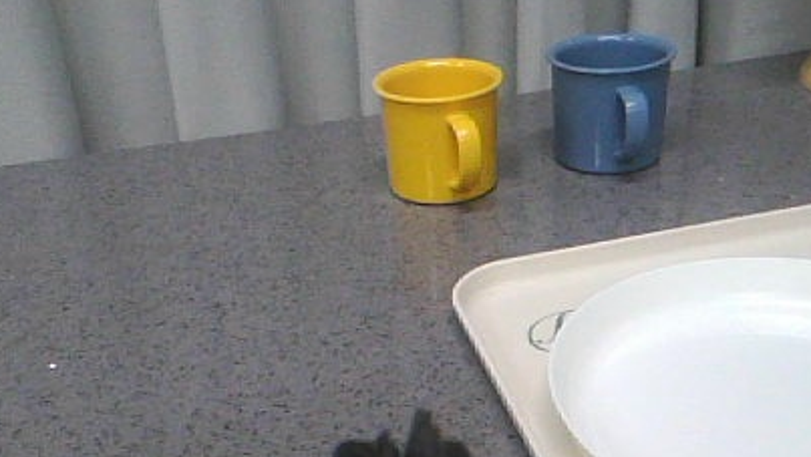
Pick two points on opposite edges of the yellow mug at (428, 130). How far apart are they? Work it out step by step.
Actual size ≈ 6.7 cm
Opposite edges: (385, 130), (496, 130)
Size in pixels = 496 - 385 = 111 px
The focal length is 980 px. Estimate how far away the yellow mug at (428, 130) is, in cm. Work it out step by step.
Depth = focal length × actual size / size in pixels = 980 × 6.7 / 111 = 59.2 cm
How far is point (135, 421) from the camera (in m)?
0.422
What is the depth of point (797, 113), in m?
0.687
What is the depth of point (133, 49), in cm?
69.9
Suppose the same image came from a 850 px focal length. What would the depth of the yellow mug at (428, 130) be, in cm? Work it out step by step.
Depth = focal length × actual size / size in pixels = 850 × 6.7 / 111 = 51.3 cm
